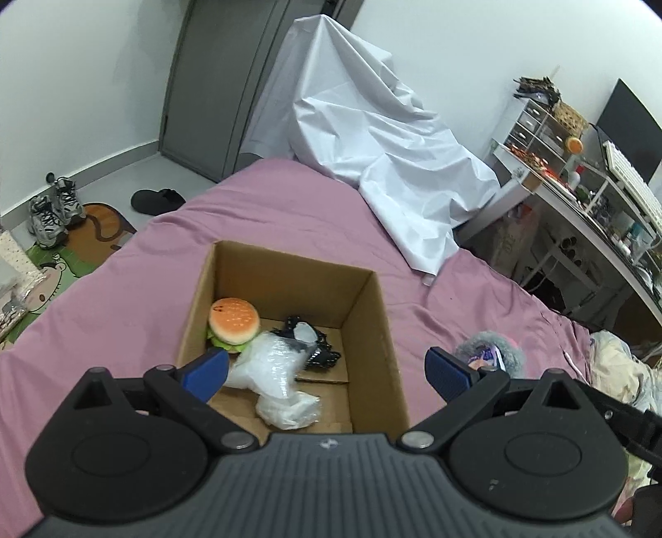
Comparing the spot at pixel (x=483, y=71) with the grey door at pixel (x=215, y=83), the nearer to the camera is the spot at pixel (x=483, y=71).
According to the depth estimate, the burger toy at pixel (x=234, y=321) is 266 mm from the camera.
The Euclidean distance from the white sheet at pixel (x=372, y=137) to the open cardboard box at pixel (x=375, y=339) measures 611 mm.
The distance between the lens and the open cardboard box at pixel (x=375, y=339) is 257 mm.
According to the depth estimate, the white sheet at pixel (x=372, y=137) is 711 mm from the camera.
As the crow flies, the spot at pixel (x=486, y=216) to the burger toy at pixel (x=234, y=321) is 660 mm.
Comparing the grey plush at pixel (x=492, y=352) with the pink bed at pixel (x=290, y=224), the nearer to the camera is the grey plush.
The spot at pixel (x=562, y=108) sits 617 mm from the camera.
